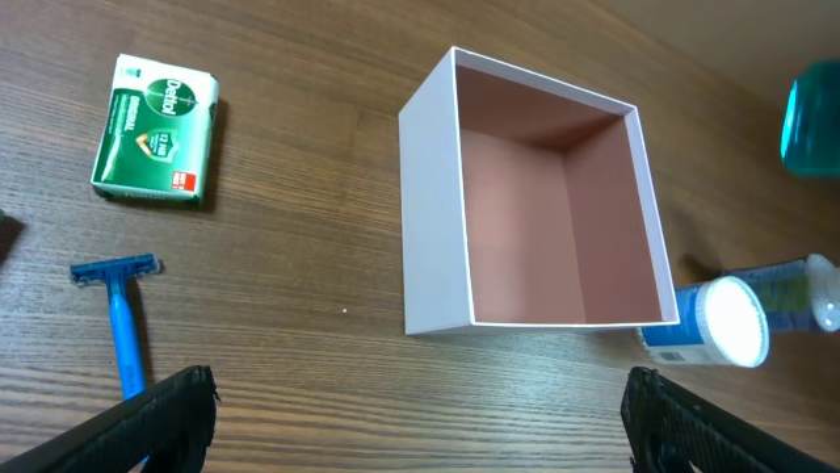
end-effector offset to the green soap box @ (152,155) (cm; positive means right and down and forward): [-15.8, -0.5, 17.4]
